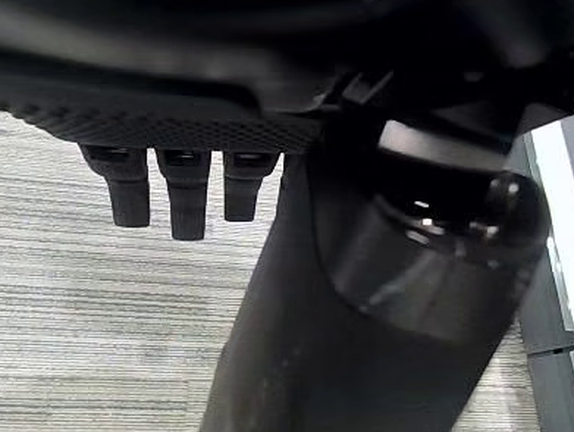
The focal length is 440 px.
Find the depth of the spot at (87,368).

Around 0.512 m.

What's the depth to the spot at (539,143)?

Around 0.708 m.

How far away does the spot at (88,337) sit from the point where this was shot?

Around 0.525 m.

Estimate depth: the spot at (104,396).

Around 0.507 m.

